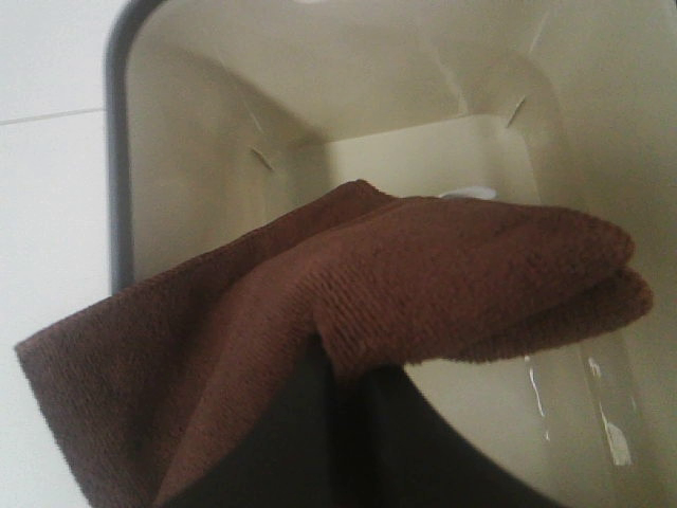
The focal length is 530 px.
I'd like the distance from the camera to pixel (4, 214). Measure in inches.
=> 17.8 in
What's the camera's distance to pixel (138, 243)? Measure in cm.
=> 21.8 cm
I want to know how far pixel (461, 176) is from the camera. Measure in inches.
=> 16.6 in
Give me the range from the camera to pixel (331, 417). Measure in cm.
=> 8.9 cm
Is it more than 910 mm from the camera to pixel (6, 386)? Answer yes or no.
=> no
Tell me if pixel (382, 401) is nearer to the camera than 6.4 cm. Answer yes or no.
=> no
